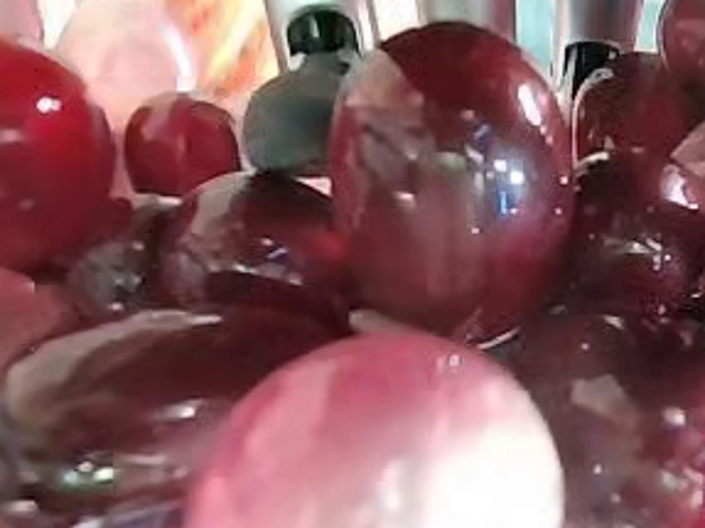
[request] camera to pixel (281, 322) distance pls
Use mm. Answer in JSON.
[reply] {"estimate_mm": 87}
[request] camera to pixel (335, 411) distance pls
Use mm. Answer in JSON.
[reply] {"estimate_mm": 72}
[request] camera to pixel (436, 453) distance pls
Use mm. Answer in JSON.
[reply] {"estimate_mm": 69}
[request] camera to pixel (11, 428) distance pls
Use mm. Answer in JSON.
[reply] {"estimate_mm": 86}
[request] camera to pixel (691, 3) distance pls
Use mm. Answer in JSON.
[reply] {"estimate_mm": 110}
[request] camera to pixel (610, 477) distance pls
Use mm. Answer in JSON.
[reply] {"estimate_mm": 73}
